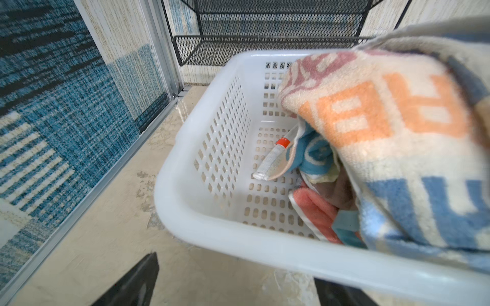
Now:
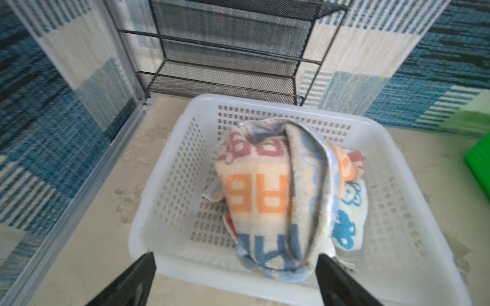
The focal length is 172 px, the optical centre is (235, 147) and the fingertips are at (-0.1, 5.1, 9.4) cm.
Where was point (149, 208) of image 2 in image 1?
[189, 152]
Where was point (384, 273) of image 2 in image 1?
out of view
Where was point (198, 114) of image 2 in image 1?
[242, 74]
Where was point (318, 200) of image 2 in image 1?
out of view
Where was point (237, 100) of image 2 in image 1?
[290, 53]
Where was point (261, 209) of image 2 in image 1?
[418, 127]
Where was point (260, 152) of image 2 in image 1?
[373, 52]
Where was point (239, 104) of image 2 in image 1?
[293, 57]
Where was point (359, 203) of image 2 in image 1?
out of view
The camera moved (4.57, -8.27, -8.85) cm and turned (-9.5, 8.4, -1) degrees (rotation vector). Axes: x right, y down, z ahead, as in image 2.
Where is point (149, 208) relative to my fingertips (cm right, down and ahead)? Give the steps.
Same point in image 1: (189, 152)
Lens distortion: small
Corrected for the turn = (189, 152) rotated by (9.5, -8.4, 1) degrees = (160, 122)
Parallax in y = 122 - 208 = -86 px
Pixels from centre = 122 - 147 = -25 px
Depth = (focal length × move down - pixels from centre × move ahead) / parallax = (172 × (-8.27) - (-25) × (-8.85)) / (-86) = (-1422.44 - 221.25) / (-86) = -1643.69 / (-86) = 19.1 cm
Right of the camera ≈ -9.6 cm
Down from the camera ≈ 6.3 cm
From the fingertips = (right, down, depth) - fingertips = (-9.6, 6.3, 19.1) - (-0.1, 5.1, 9.4) = (-9.5, 1.2, 9.7) cm
Would the fingertips close on that exact spot? no
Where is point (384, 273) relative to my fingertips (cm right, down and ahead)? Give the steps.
Same point in image 1: out of view, so can't triangulate
Depth by eye ≈ 23.0 cm
Right of the camera ≈ 20.0 cm
Down from the camera ≈ 15.7 cm
From the fingertips = (right, down, depth) - fingertips = (20.0, 15.7, 23.0) - (-0.1, 5.1, 9.4) = (20.1, 10.6, 13.6) cm
Would the fingertips close on that exact spot? no
